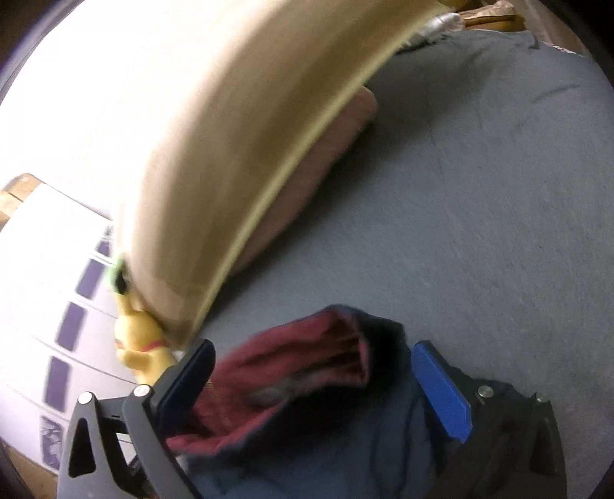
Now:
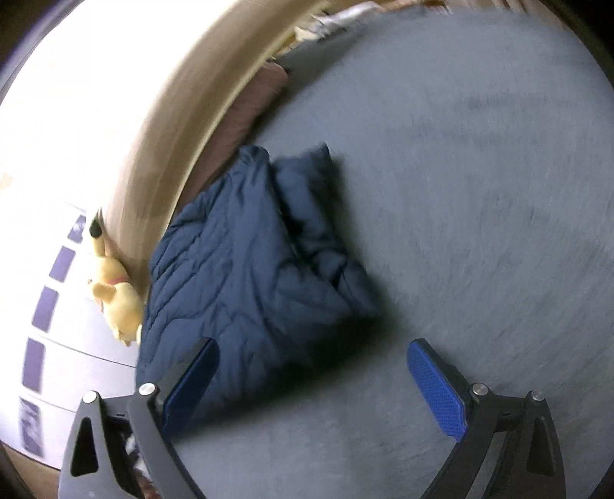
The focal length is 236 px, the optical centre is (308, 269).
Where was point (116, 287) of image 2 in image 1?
[151, 354]
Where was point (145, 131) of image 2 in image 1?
[174, 181]
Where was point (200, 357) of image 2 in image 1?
on the gripper
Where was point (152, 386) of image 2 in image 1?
on the gripper
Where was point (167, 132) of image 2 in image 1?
[208, 186]
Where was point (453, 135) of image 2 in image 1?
out of view
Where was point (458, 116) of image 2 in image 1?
out of view
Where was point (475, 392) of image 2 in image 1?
on the gripper
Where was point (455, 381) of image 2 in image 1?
on the gripper
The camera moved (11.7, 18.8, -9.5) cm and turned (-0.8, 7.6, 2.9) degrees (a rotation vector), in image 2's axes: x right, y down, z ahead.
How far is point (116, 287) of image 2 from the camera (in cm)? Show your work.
Same point in image 1: (151, 354)
Lens distortion: too large to triangulate
Depth ≈ 55.6 cm
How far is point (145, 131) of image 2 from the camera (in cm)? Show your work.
Same point in image 1: (174, 181)
Lens distortion: too large to triangulate
Depth ≈ 38.3 cm
